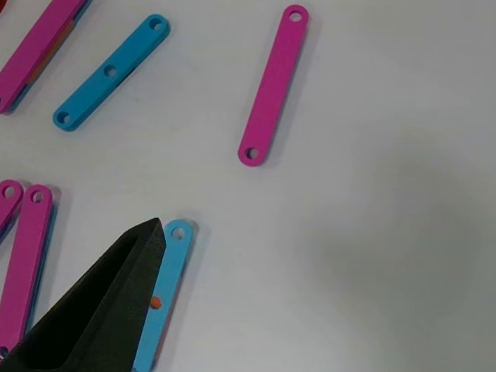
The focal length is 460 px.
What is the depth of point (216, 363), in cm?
31.8
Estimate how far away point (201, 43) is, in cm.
35.7
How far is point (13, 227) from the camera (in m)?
0.339
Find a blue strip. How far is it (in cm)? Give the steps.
Position in the image: (153, 29)
Edge pixels: (59, 126), (164, 19)
Apparent size = sqrt((164 - 59)^2 + (126 - 19)^2) = 150 px
Physical size ≈ 11.7 cm
Depth = focal length * physical size / apparent size = 460 * 11.7 / 150 = 35.9 cm
